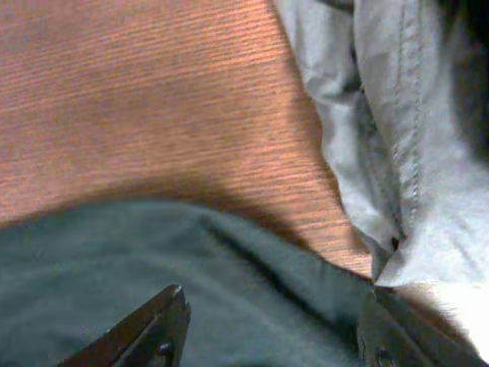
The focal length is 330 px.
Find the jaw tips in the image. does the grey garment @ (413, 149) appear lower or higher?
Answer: Higher.
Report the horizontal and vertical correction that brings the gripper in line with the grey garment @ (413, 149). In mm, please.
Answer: Right 51 mm; up 32 mm.
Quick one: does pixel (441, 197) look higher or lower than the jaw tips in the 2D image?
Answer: Higher.
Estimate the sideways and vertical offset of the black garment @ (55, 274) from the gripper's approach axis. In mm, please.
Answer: Left 128 mm; down 58 mm.
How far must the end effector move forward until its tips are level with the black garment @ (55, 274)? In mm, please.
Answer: Around 80 mm.
